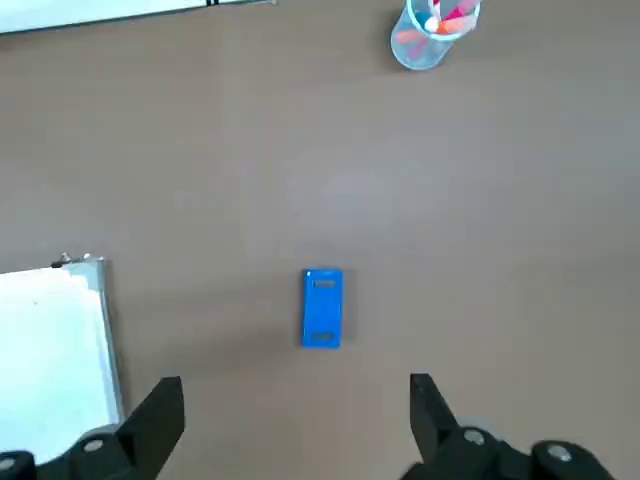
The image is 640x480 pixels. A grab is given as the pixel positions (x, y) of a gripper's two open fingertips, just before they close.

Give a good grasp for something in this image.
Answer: [[297, 305], [347, 307]]

